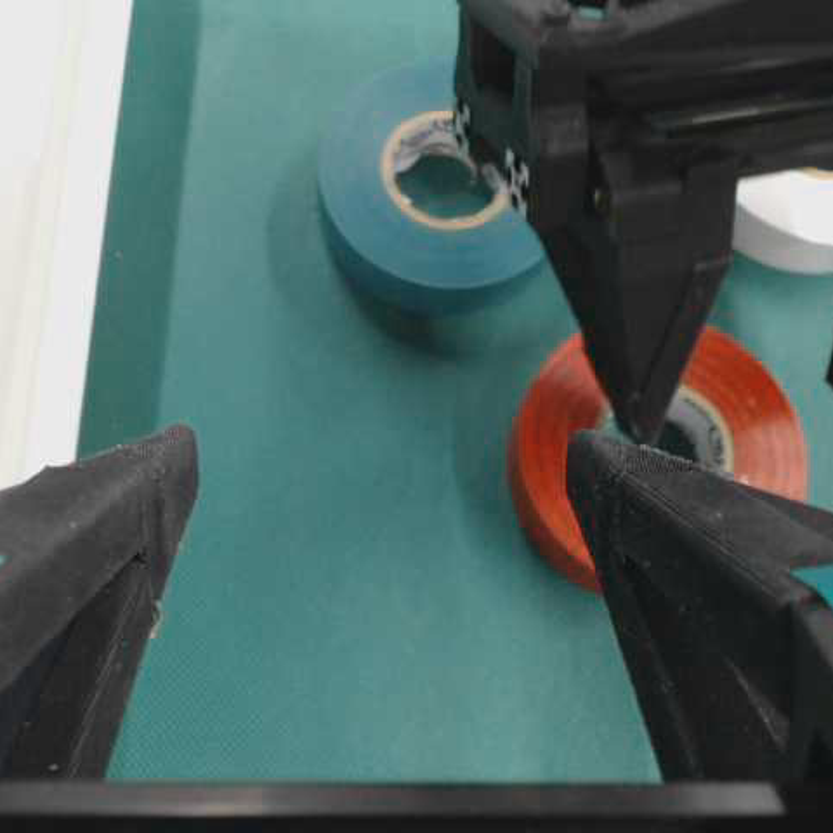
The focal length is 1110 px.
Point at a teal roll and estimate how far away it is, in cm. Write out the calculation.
Location: (429, 264)
Endpoints: (359, 90), (467, 310)
Size in pixels = sqrt((467 - 359)^2 + (310 - 90)^2) = 245 px
Actual size ≈ 6.8 cm
Distance from the camera = focal length * actual size / size in pixels = 1110 * 6.8 / 245 = 30.8 cm
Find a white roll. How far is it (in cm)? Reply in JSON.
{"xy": [795, 216], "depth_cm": 29.8}
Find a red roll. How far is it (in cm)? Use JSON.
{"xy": [729, 400], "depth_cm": 27.7}
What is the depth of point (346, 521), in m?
0.28
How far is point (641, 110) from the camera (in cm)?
19.2
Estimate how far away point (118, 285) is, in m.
0.29
